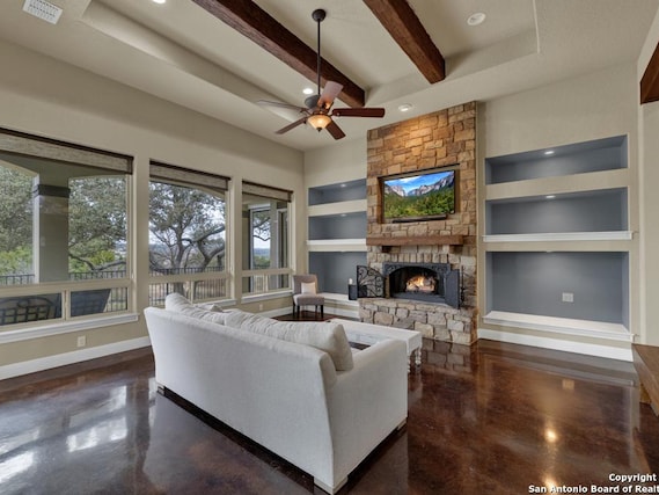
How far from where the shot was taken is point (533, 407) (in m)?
2.88

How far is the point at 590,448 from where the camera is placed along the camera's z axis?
7.57 feet

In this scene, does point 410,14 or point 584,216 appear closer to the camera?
point 410,14

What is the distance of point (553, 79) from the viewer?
4.33m

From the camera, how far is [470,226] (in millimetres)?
4861

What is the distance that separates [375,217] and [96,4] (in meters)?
4.51

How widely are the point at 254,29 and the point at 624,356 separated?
5500mm

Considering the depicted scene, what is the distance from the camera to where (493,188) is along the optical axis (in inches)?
190

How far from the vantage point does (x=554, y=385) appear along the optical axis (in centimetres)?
332

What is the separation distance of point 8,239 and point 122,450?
280cm

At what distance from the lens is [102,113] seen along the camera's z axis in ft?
13.0

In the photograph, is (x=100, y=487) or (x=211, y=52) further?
(x=211, y=52)

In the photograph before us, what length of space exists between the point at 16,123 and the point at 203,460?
3.88 m

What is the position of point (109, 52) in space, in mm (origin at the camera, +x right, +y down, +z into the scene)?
(-2411, -2130, 3471)

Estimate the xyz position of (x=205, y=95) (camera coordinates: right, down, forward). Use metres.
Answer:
(-1.72, -2.10, 4.45)

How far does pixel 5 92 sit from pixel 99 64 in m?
0.97

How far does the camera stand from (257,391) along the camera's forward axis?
2.10 metres

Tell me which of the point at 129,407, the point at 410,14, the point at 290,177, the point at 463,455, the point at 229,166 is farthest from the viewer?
the point at 290,177

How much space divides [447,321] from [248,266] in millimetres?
3508

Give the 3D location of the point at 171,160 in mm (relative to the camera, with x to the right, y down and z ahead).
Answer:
(-2320, -1278, 4703)

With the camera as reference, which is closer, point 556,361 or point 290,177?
point 556,361

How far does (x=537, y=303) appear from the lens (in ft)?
16.3

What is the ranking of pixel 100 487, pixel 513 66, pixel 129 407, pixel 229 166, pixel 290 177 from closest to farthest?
pixel 100 487, pixel 129 407, pixel 513 66, pixel 229 166, pixel 290 177
